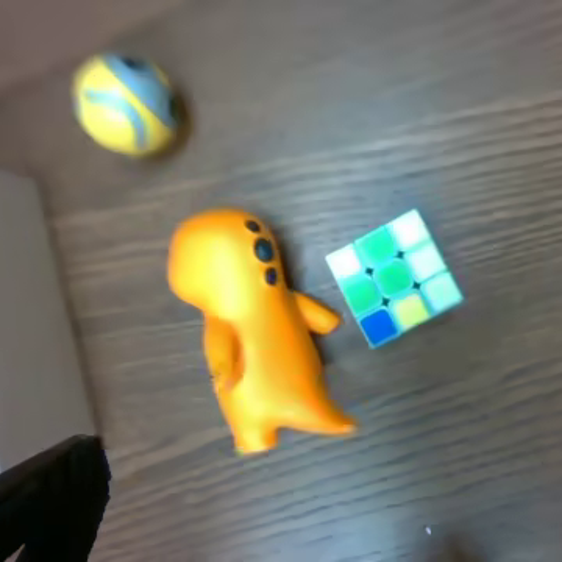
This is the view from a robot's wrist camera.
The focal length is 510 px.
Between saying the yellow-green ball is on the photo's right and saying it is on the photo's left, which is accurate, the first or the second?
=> the second
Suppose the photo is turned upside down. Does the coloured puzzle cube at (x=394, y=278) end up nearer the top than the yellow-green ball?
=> yes
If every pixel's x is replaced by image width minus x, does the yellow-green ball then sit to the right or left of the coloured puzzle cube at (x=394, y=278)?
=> right
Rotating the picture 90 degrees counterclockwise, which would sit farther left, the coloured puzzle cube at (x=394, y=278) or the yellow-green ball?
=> the yellow-green ball
